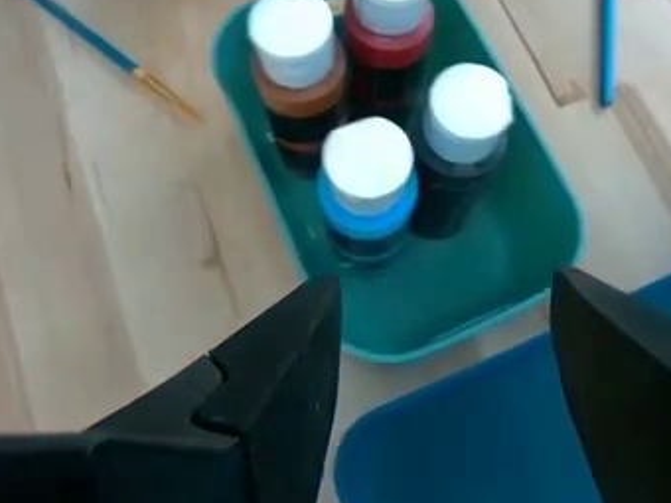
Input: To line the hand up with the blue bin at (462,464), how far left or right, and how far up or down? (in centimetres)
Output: right: 1.4 cm, down: 13.7 cm
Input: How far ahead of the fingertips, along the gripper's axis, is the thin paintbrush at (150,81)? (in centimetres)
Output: roughly 21.0 cm
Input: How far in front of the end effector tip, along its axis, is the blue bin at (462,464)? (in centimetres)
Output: roughly 11.0 cm
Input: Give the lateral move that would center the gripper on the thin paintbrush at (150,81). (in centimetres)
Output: left: 13.0 cm
